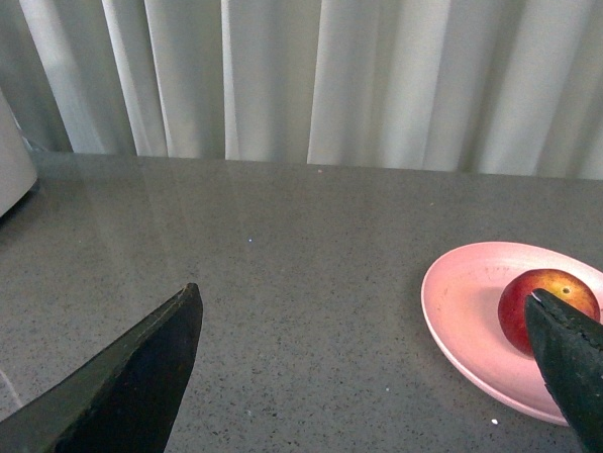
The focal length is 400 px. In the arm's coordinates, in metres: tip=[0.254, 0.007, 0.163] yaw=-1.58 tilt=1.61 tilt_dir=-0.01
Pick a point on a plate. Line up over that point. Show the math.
Plate: at (456, 311)
Going straight down, the gripper lands: below the image
Error right in the image ≈ 0.136 m
Error up in the image ≈ 0.243 m
Image right, in the arm's axes = (cos(yaw), sin(yaw)) = (cos(-1.58), sin(-1.58)) = (-0.009, -1.000)
Image up, in the arm's axes = (-sin(yaw), cos(yaw)) = (1.000, -0.009)
Move = error right × image right + error up × image up = 0.136 × (-0.009, -1.000) + 0.243 × (1.000, -0.009) = (0.242, -0.138) m
Target = tip + move = (0.254, 0.007) + (0.242, -0.138) = (0.496, -0.131) m
Length of the move = √(0.242² + (-0.138)²) = 0.279 m
Lined up before moving (within 0.02 m)? 0.279 ≥ 0.02, so no
